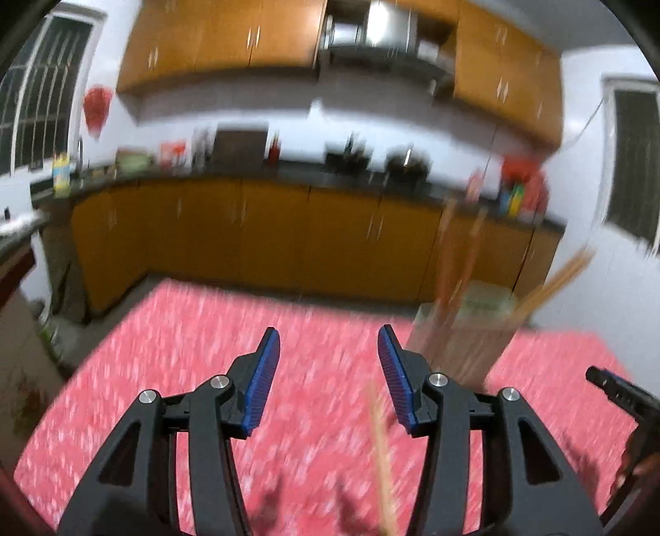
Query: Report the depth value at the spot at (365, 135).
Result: 1.68 metres.
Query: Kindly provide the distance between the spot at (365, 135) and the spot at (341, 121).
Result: 0.21 metres.
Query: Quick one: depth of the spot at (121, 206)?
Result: 1.13 metres.
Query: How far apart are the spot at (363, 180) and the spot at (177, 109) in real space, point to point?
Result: 1.69 metres.
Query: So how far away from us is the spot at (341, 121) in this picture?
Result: 1.64 metres.
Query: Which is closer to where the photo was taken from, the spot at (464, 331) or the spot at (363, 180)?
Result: The spot at (464, 331).
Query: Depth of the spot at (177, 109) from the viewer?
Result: 1.54 metres.
